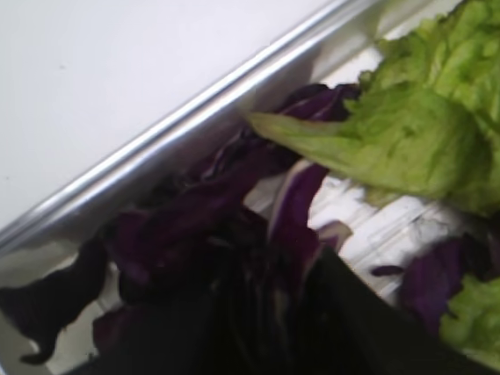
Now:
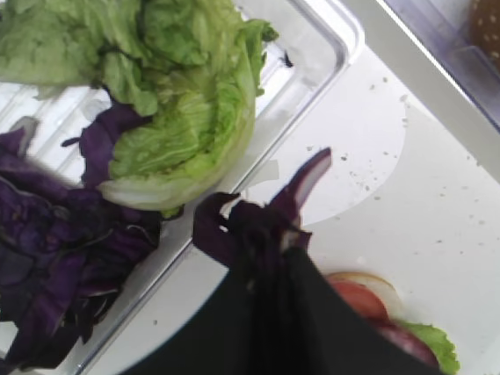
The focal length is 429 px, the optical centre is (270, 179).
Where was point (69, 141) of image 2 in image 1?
[386, 270]
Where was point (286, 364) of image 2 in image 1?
on the gripper
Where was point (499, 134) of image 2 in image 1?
out of view
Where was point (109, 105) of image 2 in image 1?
[451, 231]
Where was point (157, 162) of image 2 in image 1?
out of view
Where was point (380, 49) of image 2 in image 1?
out of view
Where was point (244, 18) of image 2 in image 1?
out of view
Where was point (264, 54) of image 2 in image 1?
out of view
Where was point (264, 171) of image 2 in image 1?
out of view
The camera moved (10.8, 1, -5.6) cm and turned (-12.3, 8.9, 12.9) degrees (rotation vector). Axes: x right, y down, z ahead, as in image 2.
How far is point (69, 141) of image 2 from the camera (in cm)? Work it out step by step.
In image 1: (386, 270)
Lens distortion: small
With the camera's turn undone = (386, 270) rotated by (12.3, -8.9, -12.9) degrees = (322, 156)
Parallax in x = 322 - 69 = 253 px
Pixels from centre = 322 - 270 = 52 px
Depth = (focal length * move right - pixels from centre * move ahead) / parallax = (429 * 10.8 - 52 * (-5.6)) / 253 = (4633.2 - (-291.2)) / 253 = 4924.4 / 253 = 19.5 cm
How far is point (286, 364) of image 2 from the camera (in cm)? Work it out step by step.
In image 1: it moves with the camera, so can't triangulate
Depth by eye: about 10.1 cm
